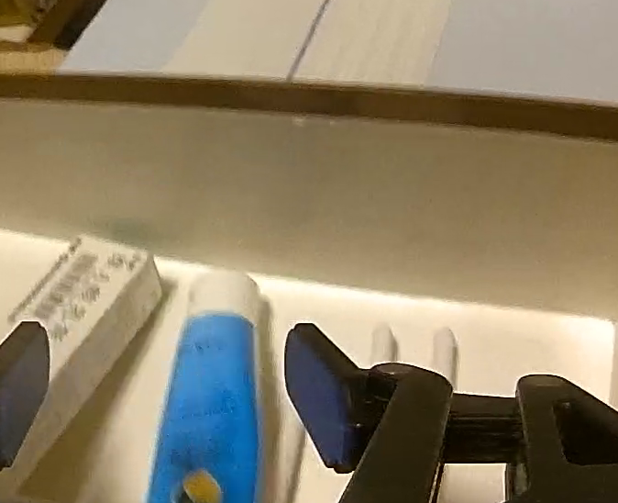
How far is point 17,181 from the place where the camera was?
0.273 meters

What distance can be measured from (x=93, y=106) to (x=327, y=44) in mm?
185

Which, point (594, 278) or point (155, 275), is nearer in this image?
point (594, 278)

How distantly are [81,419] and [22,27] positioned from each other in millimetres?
905

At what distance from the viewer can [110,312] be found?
25.8 centimetres

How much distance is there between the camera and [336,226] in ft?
0.801

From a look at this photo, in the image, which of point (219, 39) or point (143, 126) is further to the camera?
point (219, 39)

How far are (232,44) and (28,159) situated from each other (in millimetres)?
163

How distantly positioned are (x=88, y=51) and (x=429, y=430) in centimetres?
37.8

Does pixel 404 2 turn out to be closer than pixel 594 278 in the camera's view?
No

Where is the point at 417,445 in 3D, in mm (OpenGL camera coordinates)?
(14, -23, -81)

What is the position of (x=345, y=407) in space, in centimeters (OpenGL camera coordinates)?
(0.6, -2.4, -10.6)

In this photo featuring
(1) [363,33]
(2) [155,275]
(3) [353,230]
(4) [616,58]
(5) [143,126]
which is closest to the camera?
(5) [143,126]

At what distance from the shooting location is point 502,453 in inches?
3.60

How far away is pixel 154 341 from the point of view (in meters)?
0.285

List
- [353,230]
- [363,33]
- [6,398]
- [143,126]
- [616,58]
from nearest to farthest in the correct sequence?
[6,398]
[143,126]
[353,230]
[616,58]
[363,33]

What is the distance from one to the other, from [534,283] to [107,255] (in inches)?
6.67

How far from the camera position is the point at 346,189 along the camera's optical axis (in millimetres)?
224

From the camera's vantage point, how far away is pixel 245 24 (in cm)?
38.6

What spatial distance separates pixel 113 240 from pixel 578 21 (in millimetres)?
275

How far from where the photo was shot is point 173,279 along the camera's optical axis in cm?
29.9

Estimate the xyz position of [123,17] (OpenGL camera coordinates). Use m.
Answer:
(-0.117, 0.150, -0.411)

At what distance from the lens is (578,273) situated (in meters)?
0.235
